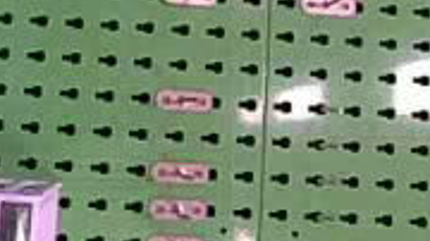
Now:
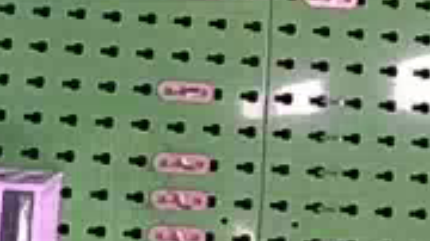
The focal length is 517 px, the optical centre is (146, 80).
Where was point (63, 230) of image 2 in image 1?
[61, 240]
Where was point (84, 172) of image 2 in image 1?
[82, 183]
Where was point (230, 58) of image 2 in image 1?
[228, 67]
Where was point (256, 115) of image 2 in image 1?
[255, 124]
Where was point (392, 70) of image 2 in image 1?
[391, 77]
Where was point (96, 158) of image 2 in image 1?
[94, 168]
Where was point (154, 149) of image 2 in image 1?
[152, 158]
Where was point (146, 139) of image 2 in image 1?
[145, 149]
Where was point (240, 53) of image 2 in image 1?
[238, 62]
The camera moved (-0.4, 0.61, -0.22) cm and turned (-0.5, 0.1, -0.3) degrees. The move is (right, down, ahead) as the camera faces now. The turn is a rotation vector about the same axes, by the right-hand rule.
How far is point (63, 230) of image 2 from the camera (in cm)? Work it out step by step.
Match in image 1: (61, 240)
Lens distortion: small
With the camera's turn undone = (61, 240) rotated by (0.5, -0.1, 0.3) degrees = (59, 235)
Disparity in y = 235 − 230 = 5 px, too small to triangulate
Depth ≈ 73.0 cm
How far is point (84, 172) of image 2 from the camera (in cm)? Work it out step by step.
Match in image 1: (82, 183)
Lens distortion: small
With the camera's turn undone = (82, 183) rotated by (0.5, -0.1, 0.3) degrees = (81, 178)
Disparity in y = 178 − 172 = 6 px, too small to triangulate
Depth ≈ 71.7 cm
